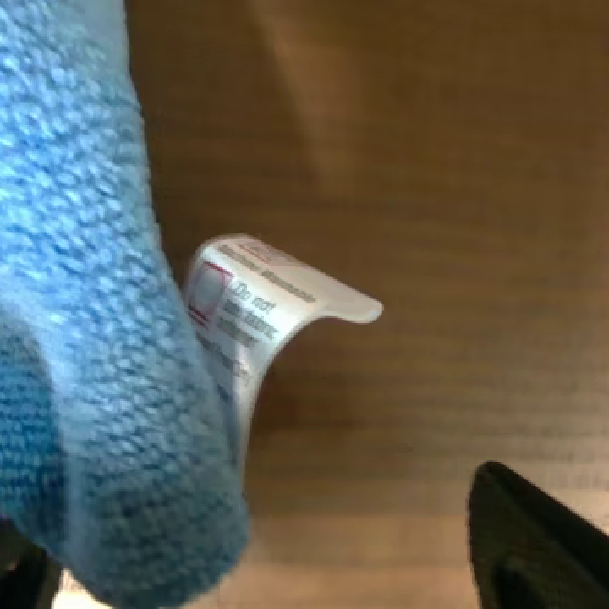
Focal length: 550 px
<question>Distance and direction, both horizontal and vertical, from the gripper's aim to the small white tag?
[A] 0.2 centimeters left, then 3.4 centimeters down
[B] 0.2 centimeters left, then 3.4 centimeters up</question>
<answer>B</answer>
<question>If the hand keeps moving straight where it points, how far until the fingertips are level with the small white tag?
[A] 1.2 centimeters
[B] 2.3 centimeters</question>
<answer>A</answer>
